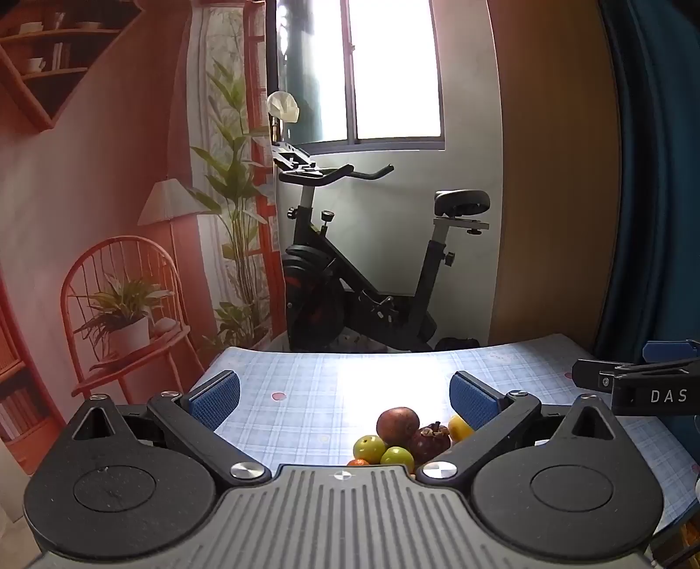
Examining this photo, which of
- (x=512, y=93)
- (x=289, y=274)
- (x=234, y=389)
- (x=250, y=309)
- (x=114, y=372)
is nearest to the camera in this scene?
(x=234, y=389)

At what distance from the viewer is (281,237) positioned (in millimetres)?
1303

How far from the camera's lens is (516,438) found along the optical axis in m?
0.07

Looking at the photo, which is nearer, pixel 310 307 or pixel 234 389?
pixel 234 389

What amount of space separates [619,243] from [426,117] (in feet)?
3.67

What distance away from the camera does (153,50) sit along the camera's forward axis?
536 millimetres

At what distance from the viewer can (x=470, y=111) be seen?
1197mm

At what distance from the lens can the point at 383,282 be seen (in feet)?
5.10

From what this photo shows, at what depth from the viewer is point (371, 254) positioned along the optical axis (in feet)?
5.05

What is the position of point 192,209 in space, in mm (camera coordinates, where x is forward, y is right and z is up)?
(813, -435, 246)

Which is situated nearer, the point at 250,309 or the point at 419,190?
the point at 250,309

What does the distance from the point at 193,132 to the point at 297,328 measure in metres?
0.95

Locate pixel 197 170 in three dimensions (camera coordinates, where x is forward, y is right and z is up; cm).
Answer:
(78.6, -42.1, 35.3)

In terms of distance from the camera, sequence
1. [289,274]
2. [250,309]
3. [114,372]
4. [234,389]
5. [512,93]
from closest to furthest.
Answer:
[234,389]
[512,93]
[114,372]
[250,309]
[289,274]

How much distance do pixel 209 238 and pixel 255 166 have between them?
0.902 ft

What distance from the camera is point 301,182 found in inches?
41.73

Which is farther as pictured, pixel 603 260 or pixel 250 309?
pixel 250 309

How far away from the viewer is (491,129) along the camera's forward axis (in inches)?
45.89

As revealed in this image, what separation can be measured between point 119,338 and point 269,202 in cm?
64.1

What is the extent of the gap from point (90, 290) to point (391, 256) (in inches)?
49.05

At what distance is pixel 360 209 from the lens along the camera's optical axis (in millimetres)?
1492

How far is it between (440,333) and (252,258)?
89.8 cm

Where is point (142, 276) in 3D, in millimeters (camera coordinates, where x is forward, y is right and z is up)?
(735, -543, 55)
